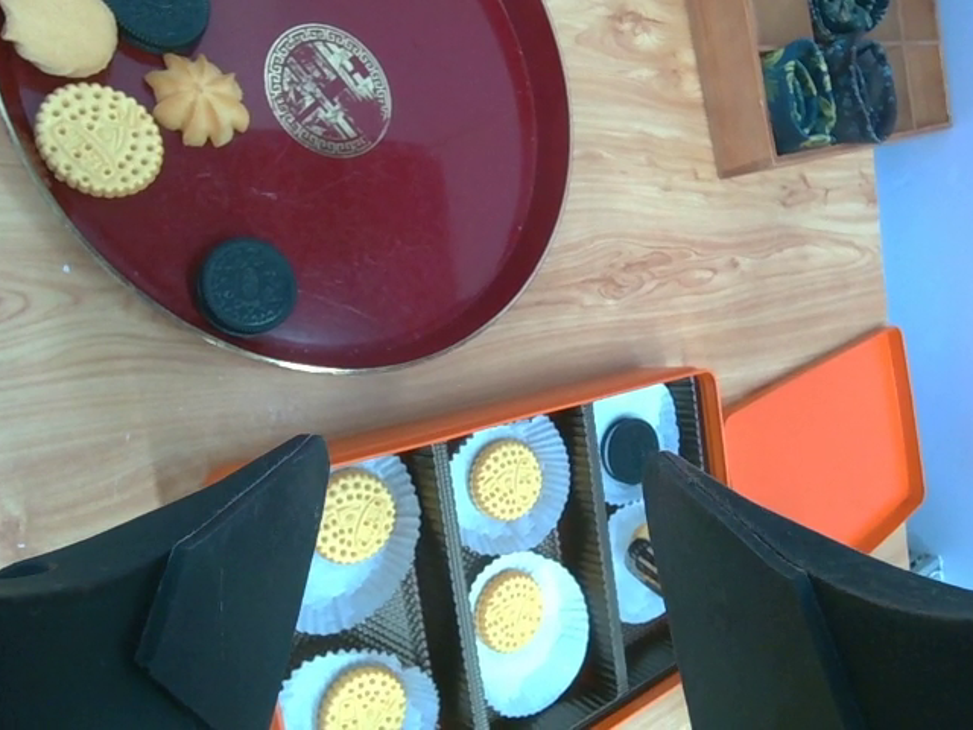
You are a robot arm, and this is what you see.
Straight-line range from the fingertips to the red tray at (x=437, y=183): 27.0 centimeters.
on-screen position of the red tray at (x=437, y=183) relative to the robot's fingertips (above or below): Above.
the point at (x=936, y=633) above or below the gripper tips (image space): Below.
